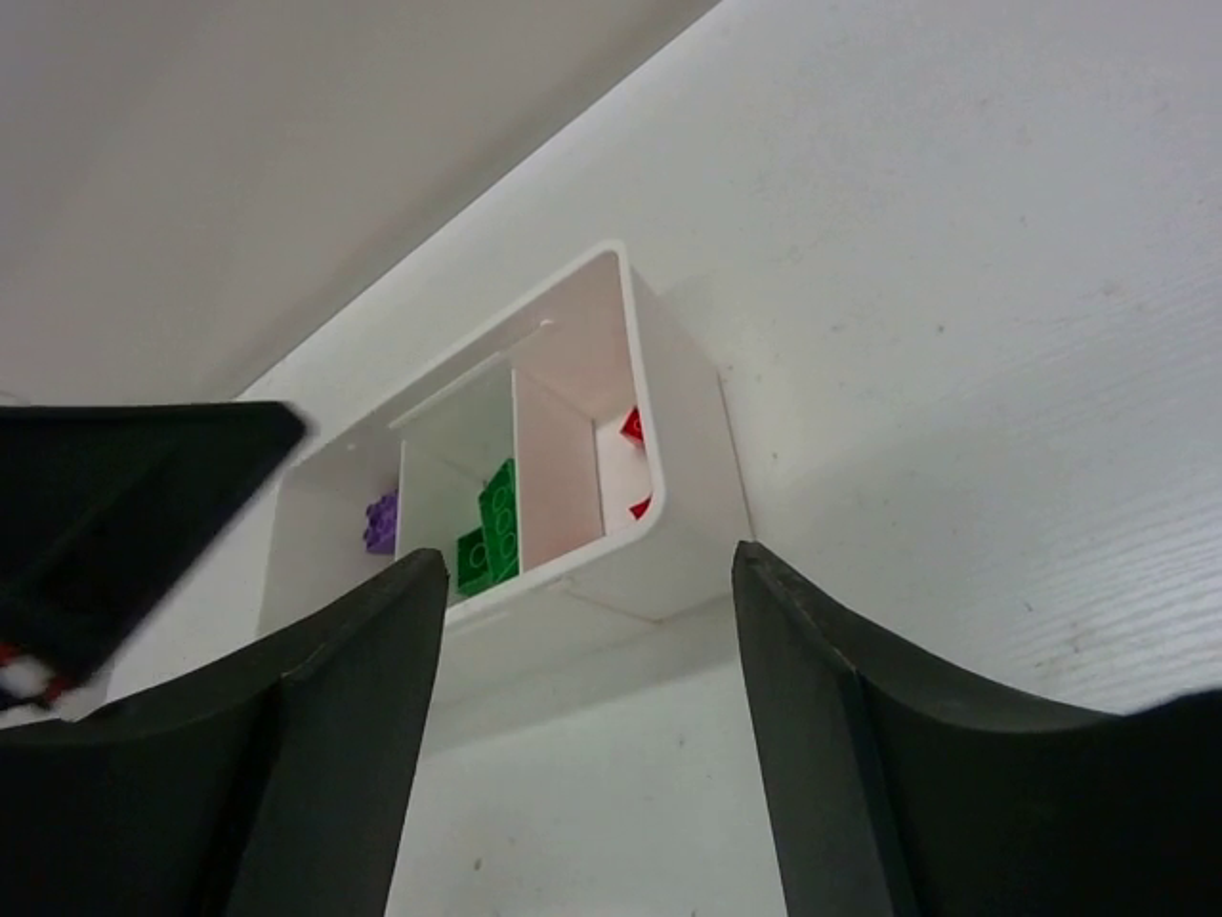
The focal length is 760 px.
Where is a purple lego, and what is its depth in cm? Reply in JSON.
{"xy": [379, 514], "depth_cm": 44.9}
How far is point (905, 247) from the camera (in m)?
0.340
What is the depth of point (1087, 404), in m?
0.267
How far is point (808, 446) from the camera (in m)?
0.333
